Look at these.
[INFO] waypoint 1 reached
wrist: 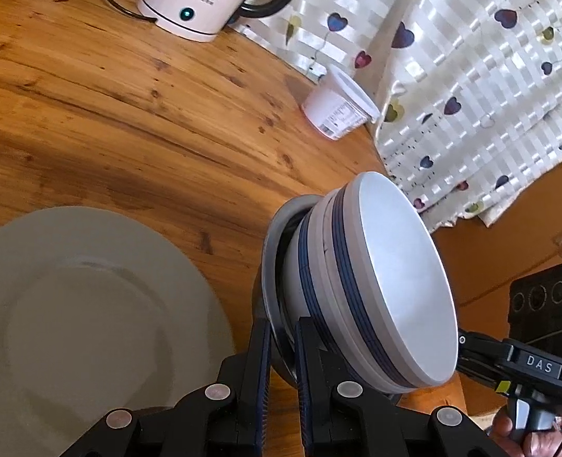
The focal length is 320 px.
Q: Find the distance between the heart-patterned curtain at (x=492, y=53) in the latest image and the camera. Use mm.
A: Around 575 millimeters.
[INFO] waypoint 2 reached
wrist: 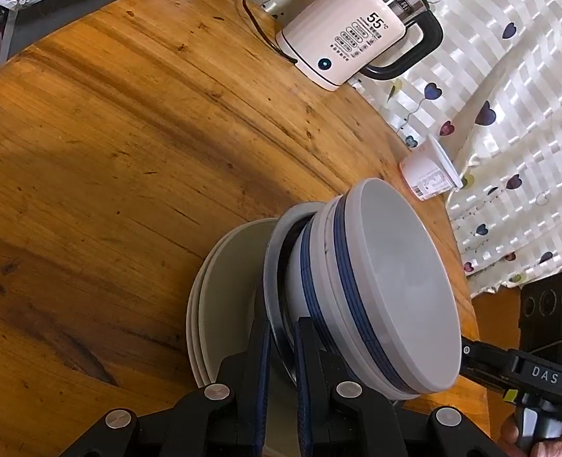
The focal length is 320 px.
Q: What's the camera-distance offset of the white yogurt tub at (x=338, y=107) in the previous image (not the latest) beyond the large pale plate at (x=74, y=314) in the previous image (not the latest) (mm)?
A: Estimated 343 millimeters.
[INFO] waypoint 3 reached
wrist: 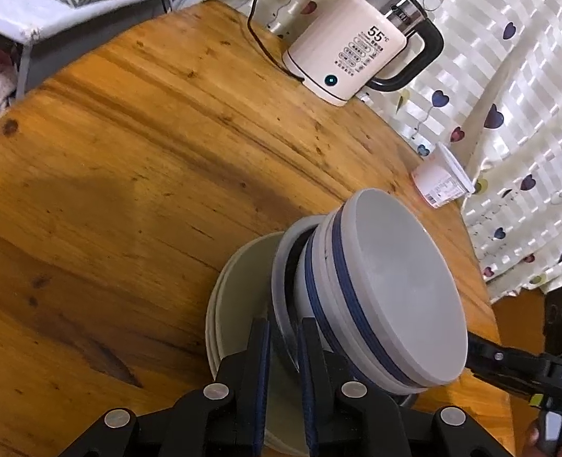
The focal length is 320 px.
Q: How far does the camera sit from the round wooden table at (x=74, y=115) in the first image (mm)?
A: Around 206 millimeters.
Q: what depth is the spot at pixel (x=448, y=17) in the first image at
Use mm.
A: Depth: 511 millimeters.
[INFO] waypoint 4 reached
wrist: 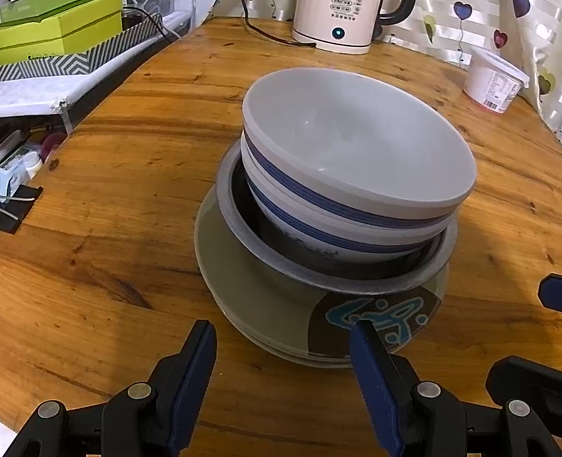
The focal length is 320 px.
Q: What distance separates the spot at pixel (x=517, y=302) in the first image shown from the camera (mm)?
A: Looks like 232 millimeters.
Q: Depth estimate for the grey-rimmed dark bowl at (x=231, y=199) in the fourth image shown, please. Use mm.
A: Roughly 147 millimeters.
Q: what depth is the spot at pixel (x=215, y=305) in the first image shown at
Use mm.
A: 174 millimeters from the camera.
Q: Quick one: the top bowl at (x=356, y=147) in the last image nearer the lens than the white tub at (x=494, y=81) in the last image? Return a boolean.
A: true
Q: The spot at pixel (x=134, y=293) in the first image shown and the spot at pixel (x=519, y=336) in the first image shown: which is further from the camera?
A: I think the spot at pixel (x=519, y=336) in the first image shown.
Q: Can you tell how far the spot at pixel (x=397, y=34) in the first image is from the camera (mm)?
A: 580 millimeters.
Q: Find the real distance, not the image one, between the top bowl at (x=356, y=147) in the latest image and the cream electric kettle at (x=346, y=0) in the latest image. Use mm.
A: I get 412 millimeters.
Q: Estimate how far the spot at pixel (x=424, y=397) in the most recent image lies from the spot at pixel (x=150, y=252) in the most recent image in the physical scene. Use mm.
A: Around 180 millimeters.
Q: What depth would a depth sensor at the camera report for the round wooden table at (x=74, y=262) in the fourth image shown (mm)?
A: It's about 185 millimeters away.
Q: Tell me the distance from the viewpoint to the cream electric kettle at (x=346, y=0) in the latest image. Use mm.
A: Close to 412 millimeters.
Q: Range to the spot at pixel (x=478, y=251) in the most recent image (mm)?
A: Roughly 231 millimeters from the viewpoint.
